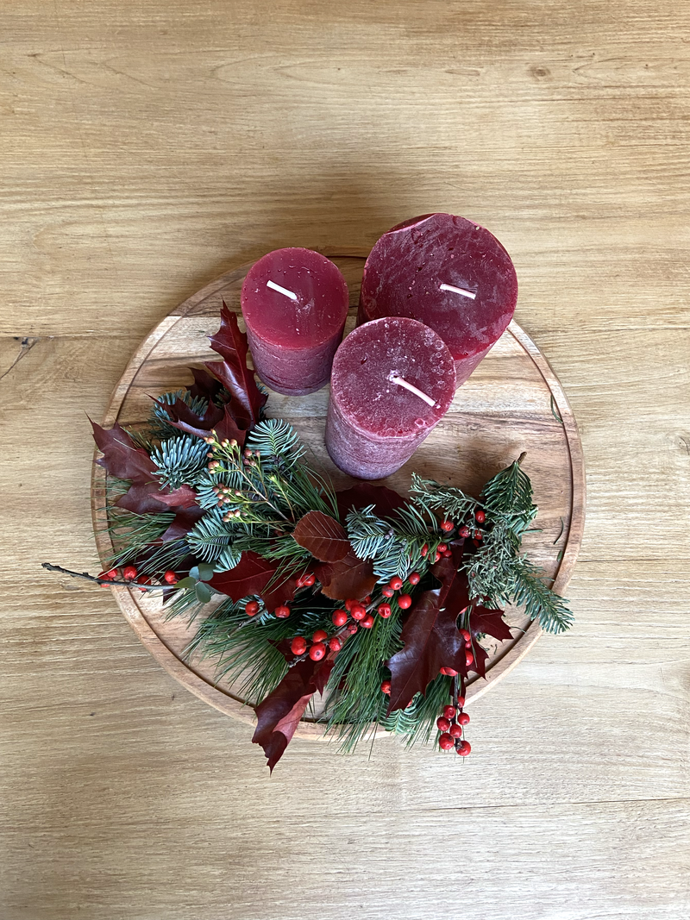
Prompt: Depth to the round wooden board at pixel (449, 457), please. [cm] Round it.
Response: 62 cm

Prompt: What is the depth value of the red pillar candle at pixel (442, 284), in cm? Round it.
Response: 52 cm

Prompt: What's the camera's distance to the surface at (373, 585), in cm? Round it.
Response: 53 cm

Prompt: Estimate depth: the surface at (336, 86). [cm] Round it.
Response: 72 cm

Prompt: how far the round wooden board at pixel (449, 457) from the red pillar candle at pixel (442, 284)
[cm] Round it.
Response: 15 cm

